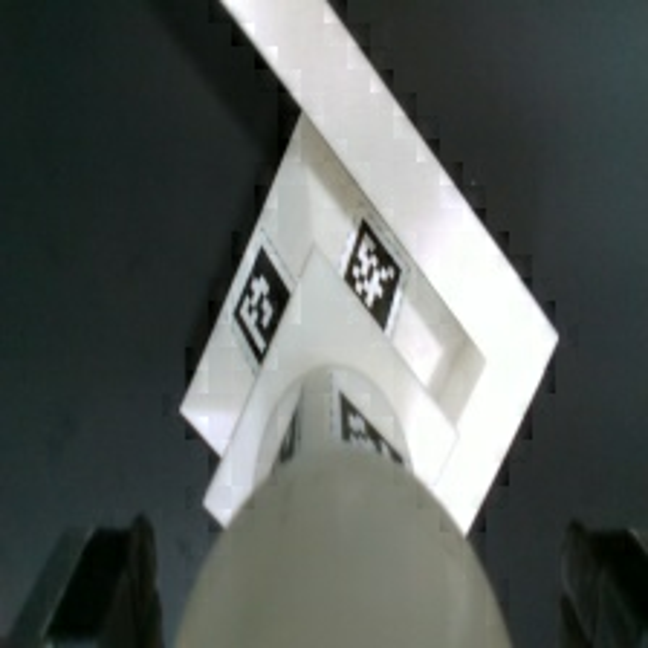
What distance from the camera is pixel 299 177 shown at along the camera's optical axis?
174mm

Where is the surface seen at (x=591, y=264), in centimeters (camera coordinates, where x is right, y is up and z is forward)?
(11.6, 1.3, 20.2)

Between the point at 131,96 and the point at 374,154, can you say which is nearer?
the point at 374,154

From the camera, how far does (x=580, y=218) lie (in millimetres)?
199

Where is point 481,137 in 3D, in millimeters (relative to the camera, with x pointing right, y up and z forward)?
(64, 43, 191)

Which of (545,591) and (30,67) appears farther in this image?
(545,591)

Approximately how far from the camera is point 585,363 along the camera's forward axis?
0.683 ft

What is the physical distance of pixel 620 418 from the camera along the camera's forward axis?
0.700 feet

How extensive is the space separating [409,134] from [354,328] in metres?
0.049

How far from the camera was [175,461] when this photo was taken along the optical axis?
0.202m

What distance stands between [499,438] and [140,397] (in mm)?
150

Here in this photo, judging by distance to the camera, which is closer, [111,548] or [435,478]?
[111,548]

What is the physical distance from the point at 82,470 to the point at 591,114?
234mm

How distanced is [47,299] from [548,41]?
0.214 m

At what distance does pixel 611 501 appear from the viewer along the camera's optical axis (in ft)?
0.719

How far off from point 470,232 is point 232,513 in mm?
99

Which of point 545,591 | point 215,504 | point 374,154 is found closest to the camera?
point 215,504

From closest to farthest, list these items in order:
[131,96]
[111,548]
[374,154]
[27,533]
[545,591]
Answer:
[111,548], [374,154], [131,96], [27,533], [545,591]

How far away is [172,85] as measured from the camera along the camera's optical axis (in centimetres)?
18.1

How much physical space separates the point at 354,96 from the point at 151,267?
0.094m

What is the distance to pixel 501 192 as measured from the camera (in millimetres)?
195

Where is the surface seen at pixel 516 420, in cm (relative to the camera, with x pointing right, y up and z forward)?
(7.4, -2.3, 18.2)

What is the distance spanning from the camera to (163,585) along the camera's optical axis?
0.690 feet
